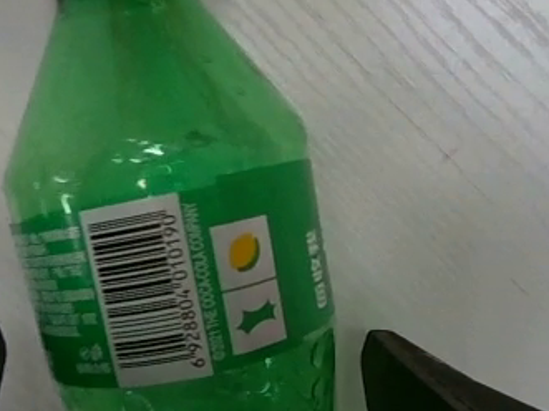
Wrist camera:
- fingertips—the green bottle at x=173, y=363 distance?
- That's about 1.3 in.
